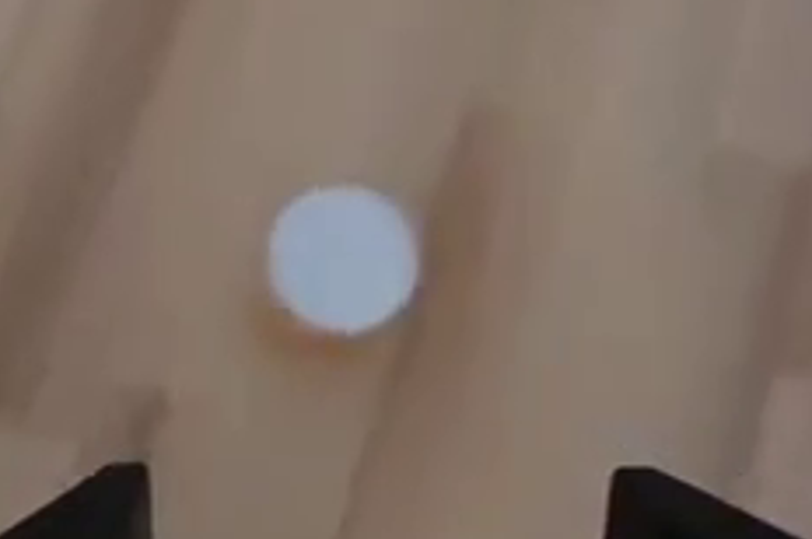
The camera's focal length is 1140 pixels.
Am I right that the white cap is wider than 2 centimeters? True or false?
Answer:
true
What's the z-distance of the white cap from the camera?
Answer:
33.8 centimeters
